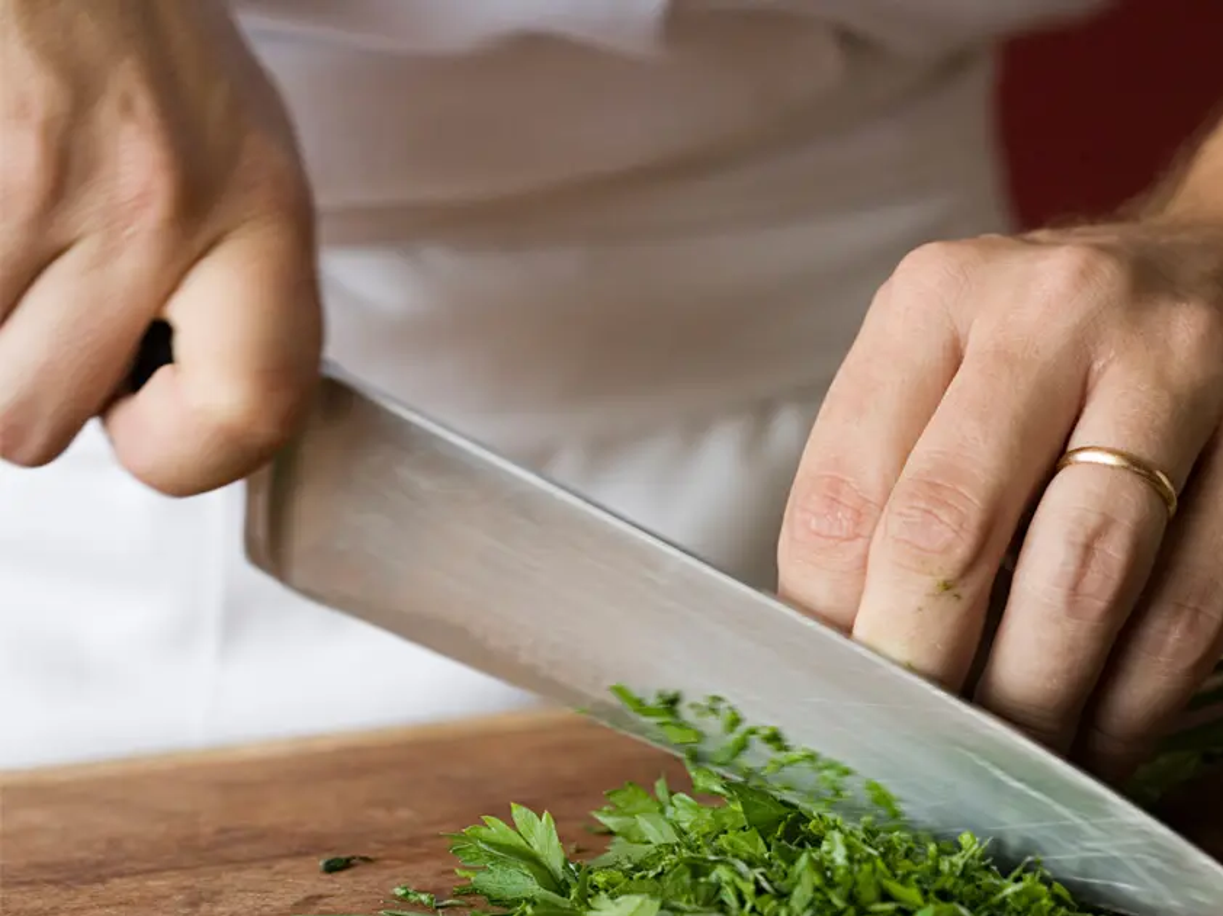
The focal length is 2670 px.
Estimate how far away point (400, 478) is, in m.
0.51
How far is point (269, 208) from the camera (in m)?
0.47
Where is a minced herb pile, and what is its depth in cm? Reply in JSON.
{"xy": [741, 878], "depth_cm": 45.2}
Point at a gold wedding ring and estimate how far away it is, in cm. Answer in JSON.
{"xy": [1124, 463], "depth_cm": 46.3}
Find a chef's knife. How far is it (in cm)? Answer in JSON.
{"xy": [693, 638], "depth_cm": 49.2}
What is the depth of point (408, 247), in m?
0.62
